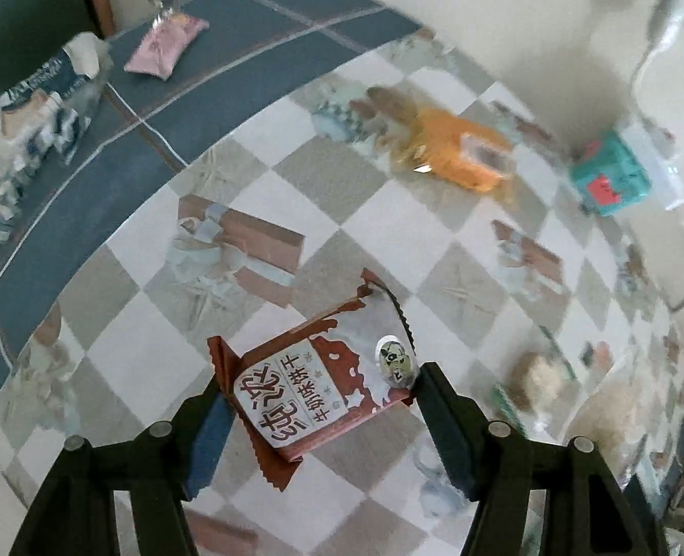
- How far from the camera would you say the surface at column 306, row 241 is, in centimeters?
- 20.7 cm.
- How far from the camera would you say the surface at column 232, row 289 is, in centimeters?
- 18.9 cm.
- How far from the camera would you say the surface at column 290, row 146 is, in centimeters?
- 22.5 cm.
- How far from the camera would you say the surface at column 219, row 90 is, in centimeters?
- 22.8 cm.
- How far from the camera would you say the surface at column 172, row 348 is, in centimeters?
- 17.1 cm.
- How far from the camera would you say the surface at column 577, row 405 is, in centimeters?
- 22.2 cm.
